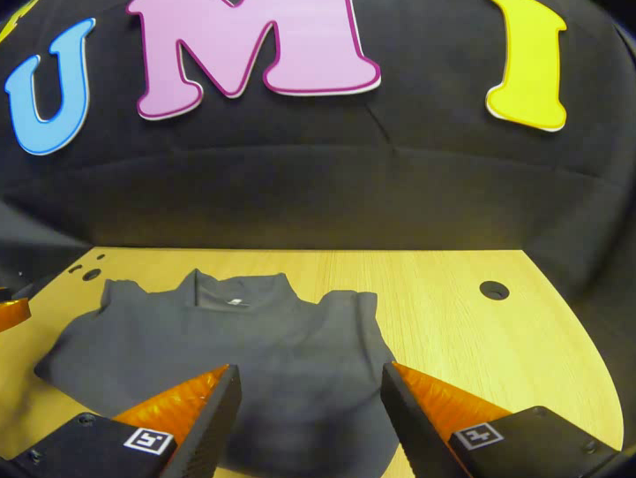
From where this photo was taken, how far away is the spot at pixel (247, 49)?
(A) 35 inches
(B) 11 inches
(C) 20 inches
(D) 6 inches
B
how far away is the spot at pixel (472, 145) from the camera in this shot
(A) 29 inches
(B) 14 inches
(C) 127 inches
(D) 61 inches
B
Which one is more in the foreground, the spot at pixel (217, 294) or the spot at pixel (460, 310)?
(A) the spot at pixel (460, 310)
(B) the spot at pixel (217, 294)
A
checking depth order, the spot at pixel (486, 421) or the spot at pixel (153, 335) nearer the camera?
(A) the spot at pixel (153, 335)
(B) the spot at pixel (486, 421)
B
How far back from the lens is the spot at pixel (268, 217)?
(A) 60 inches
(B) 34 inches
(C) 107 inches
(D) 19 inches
D
